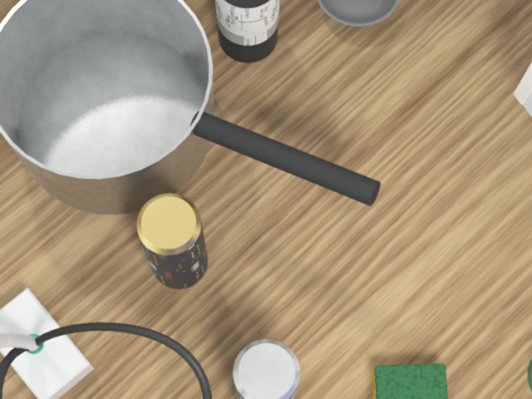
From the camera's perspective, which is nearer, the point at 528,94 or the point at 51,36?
the point at 528,94

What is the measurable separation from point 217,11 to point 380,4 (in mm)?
181

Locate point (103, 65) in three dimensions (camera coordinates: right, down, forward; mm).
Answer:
(-161, -133, 1057)

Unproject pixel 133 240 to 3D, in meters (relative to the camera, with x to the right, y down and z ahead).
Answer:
(-0.125, 0.039, 1.007)

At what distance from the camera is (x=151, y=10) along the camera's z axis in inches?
39.82

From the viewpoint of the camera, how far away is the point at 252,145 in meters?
0.905

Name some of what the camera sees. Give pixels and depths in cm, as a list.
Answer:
- can (173, 240): 86.9 cm

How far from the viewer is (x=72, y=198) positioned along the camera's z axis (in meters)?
0.977

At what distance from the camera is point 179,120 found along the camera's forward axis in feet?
3.413

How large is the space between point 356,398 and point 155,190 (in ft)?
0.862

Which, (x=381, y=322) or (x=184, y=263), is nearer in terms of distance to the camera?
(x=184, y=263)

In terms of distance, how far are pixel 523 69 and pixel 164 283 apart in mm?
416

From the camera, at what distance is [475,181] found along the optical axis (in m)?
1.028

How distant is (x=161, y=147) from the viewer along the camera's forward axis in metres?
1.031

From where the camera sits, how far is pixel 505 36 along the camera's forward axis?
107.5 centimetres

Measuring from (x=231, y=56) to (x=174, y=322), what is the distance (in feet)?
0.890

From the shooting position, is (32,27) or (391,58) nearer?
(32,27)

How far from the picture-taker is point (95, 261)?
3.283 feet
